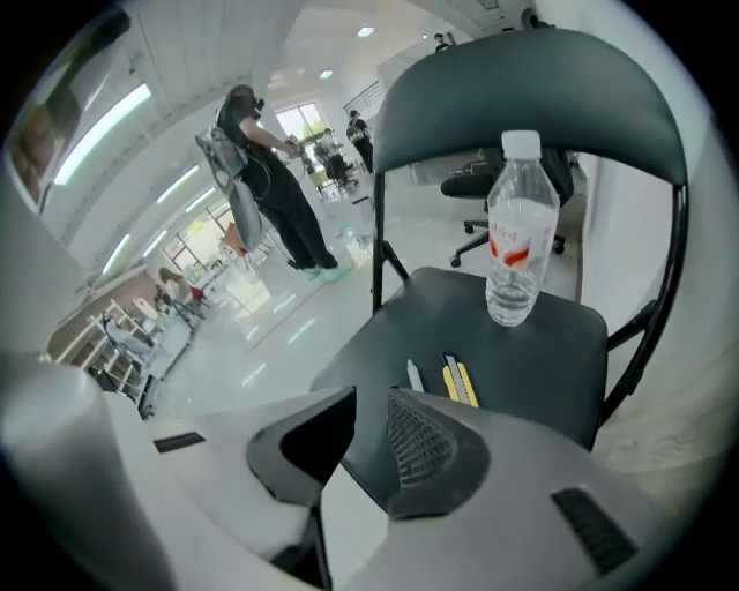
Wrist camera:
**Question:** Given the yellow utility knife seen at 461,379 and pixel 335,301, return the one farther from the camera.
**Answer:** The more distant is pixel 335,301.

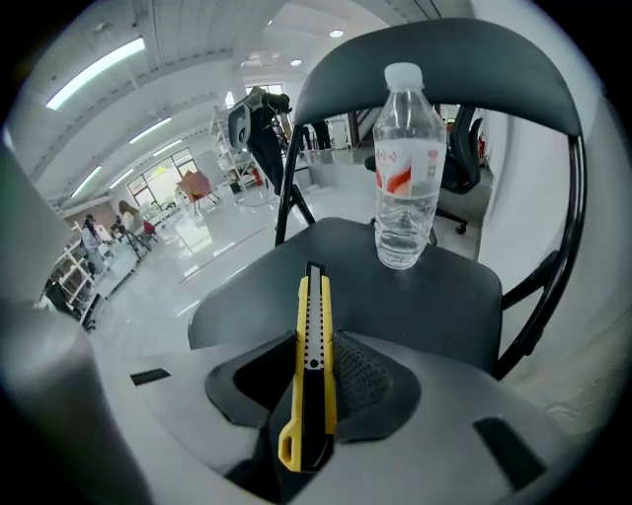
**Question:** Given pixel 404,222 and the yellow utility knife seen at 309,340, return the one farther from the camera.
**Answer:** The more distant is pixel 404,222.

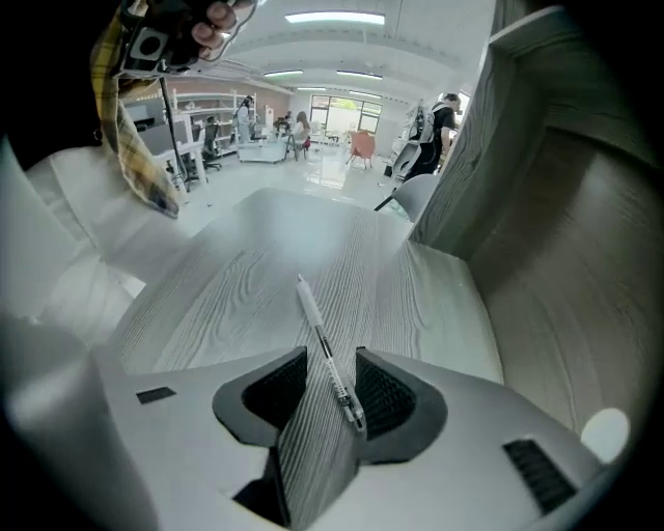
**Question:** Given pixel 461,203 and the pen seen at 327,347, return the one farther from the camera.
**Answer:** The more distant is pixel 461,203.

